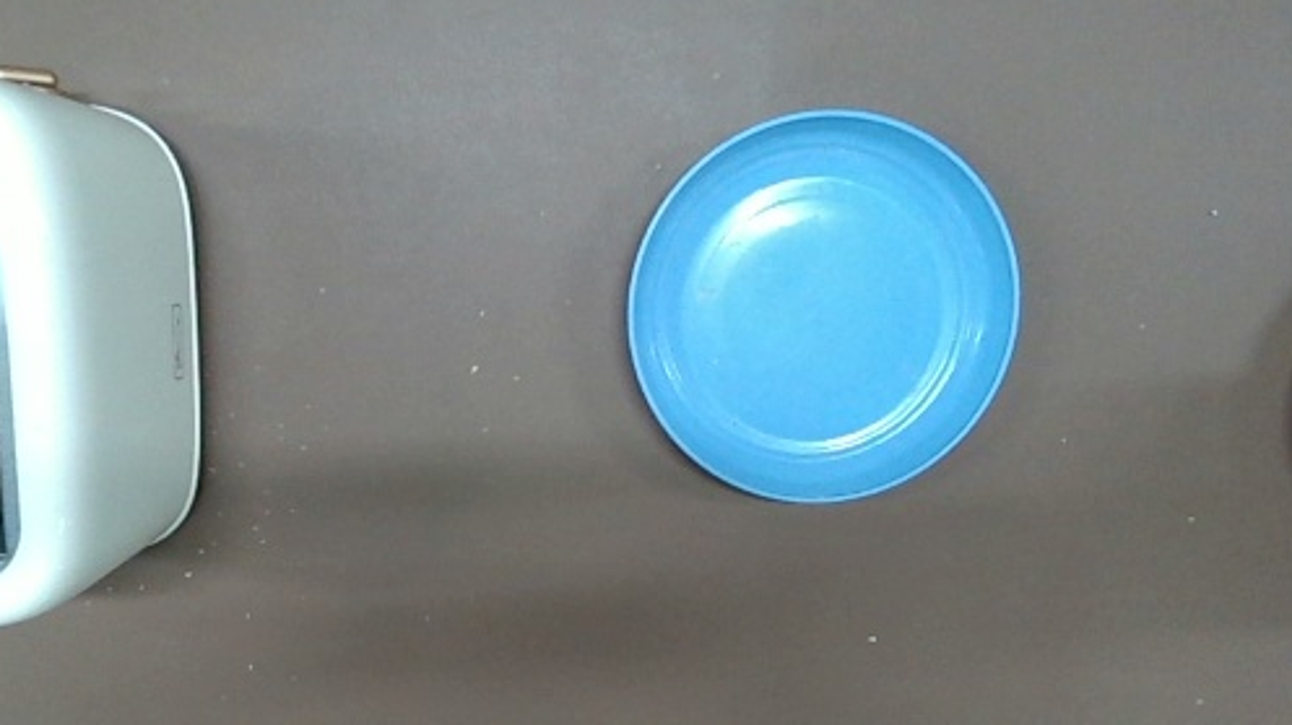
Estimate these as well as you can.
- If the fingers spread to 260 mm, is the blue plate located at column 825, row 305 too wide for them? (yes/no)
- no
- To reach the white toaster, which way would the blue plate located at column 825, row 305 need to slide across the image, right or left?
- left
